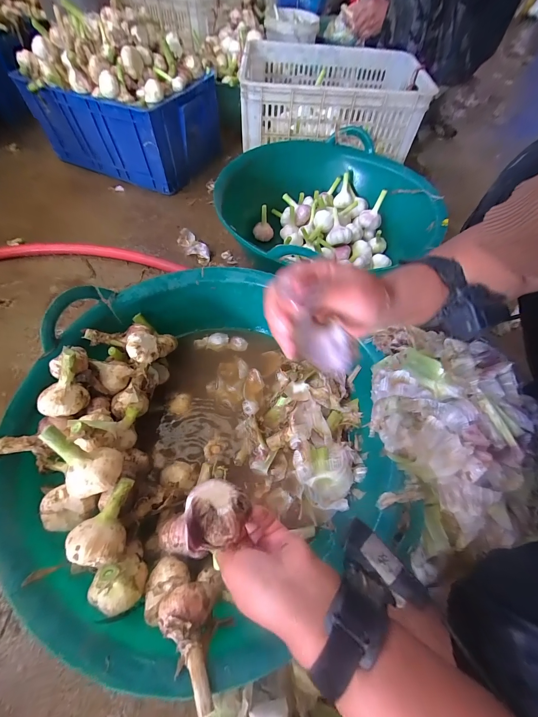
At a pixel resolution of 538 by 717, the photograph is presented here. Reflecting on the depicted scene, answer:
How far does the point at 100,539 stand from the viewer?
0.314 m

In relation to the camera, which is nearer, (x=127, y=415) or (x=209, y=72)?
(x=127, y=415)

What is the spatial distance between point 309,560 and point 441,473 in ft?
0.618

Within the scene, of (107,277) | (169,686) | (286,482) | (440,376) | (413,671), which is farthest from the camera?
(107,277)

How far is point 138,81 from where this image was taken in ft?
2.702

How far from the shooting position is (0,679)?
0.373m

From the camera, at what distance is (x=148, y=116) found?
78.6cm

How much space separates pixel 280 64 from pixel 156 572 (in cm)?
139.6

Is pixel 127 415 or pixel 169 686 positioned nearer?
pixel 169 686

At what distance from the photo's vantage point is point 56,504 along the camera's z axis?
0.347m

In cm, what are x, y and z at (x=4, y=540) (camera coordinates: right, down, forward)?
(-29.1, 20.0, 30.9)

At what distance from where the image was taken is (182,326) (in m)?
0.577

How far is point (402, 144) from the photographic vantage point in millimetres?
843

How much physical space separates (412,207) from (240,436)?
2.552 ft

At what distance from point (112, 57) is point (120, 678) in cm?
130.0

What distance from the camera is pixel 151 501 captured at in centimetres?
38.4

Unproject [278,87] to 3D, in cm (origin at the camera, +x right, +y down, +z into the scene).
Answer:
(2.5, -69.5, 72.2)

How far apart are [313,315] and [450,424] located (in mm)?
244

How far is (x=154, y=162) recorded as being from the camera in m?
0.905

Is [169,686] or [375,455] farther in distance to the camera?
[375,455]

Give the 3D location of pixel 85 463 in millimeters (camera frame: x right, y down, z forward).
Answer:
(-219, 126, 337)

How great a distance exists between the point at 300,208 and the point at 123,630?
0.916m

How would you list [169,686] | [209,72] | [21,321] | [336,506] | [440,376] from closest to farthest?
[169,686]
[440,376]
[336,506]
[21,321]
[209,72]
